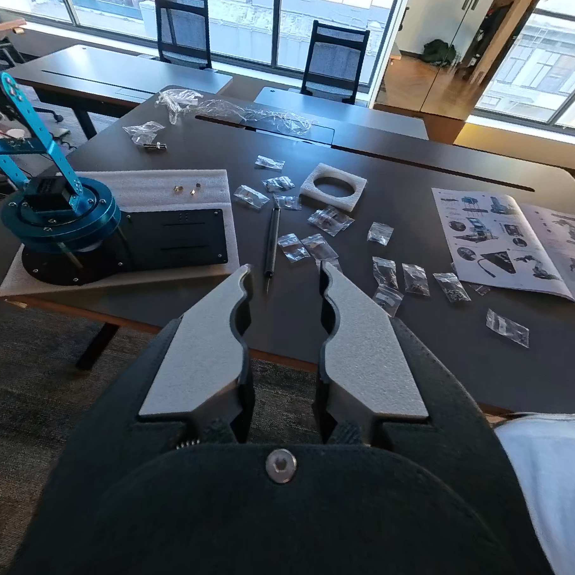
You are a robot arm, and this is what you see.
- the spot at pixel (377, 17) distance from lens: 2624 mm.
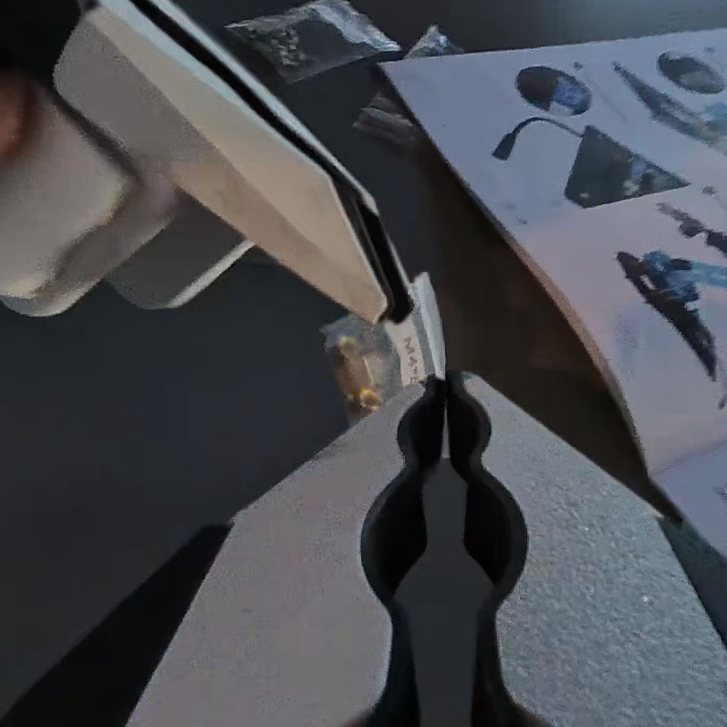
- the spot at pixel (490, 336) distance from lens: 247 mm.
